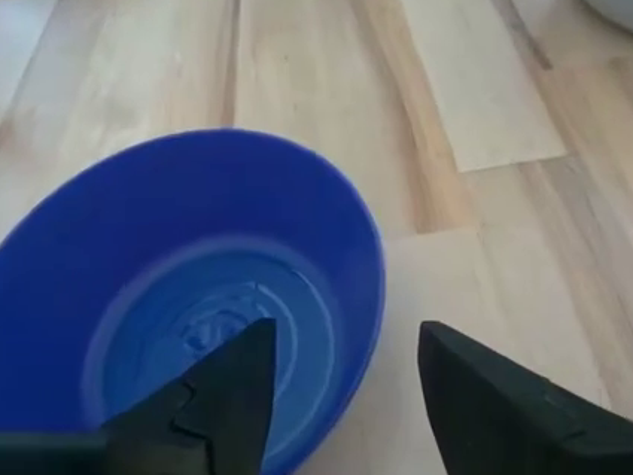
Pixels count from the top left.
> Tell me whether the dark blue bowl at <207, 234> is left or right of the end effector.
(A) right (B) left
(B)
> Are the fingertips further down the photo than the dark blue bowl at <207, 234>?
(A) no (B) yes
(B)
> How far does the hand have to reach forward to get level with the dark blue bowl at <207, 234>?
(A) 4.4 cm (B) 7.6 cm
(B)
